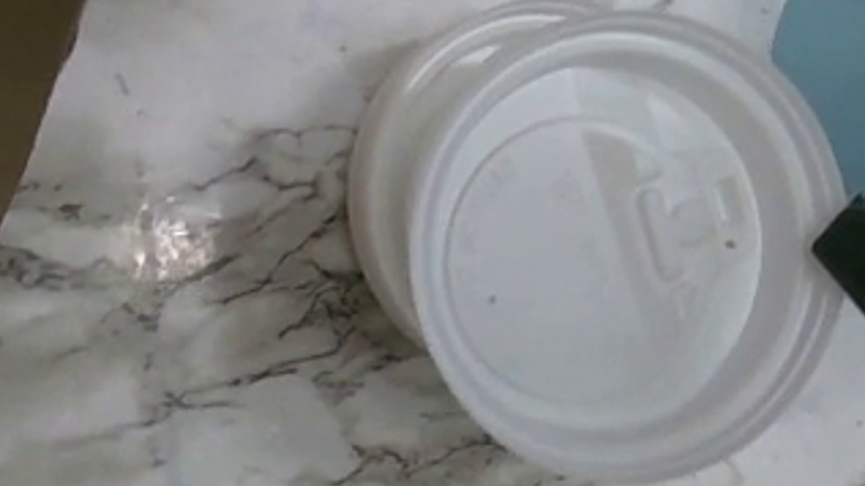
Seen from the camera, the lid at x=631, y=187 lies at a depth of 22.1 centimeters.
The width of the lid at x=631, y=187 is 8.3 centimeters.
